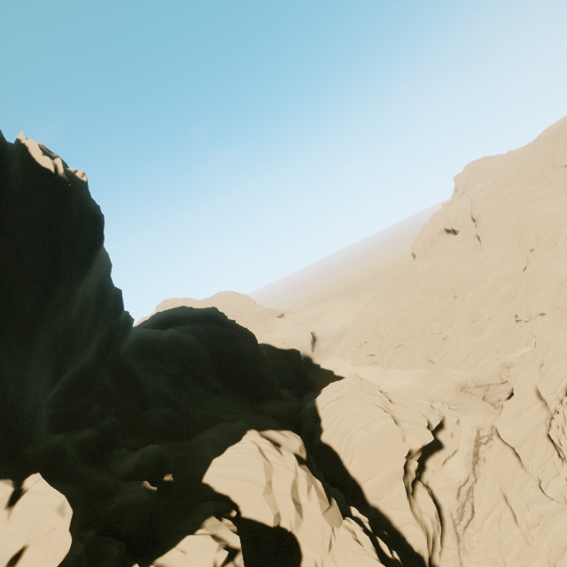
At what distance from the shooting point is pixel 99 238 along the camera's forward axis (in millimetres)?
17531

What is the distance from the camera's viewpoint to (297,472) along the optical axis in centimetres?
1866

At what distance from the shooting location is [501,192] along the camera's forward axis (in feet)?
181

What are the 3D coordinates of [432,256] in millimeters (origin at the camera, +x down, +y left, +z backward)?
(-5737, -31692, -60188)

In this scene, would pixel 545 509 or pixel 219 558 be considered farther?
pixel 545 509

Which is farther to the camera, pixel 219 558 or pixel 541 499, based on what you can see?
pixel 541 499

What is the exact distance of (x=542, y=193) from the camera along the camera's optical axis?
50.5 metres

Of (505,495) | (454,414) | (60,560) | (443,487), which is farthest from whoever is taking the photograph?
(454,414)

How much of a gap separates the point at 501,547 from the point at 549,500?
5.53m

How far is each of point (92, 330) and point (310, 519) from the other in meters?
19.2

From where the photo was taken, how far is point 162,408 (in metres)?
22.3

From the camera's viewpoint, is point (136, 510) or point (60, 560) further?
point (136, 510)

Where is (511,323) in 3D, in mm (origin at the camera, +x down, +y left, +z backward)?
(6136, -34727, -43156)

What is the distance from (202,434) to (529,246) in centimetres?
5656

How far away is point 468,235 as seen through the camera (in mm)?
60094

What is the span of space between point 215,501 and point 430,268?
53199 millimetres

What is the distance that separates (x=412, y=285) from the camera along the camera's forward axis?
55094mm

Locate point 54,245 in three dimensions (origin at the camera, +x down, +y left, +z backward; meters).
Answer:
(-2.00, 12.15, -15.04)

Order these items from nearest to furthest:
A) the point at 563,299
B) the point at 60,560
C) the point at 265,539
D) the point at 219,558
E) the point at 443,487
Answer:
the point at 60,560, the point at 219,558, the point at 265,539, the point at 443,487, the point at 563,299

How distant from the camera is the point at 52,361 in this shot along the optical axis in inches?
680

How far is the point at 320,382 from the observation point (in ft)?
188

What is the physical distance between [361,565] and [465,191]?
244 feet

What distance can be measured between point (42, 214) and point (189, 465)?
17076 millimetres
